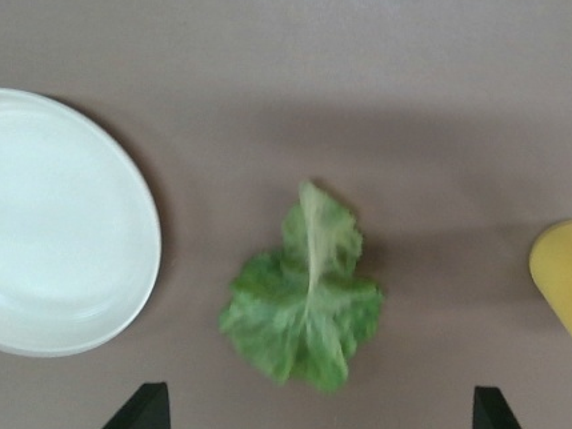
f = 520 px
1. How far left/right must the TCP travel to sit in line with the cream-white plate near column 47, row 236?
left: 8.8 inches
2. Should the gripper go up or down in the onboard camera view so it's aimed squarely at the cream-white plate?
up
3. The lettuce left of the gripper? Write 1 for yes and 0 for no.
1
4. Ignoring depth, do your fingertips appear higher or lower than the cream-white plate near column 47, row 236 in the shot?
lower
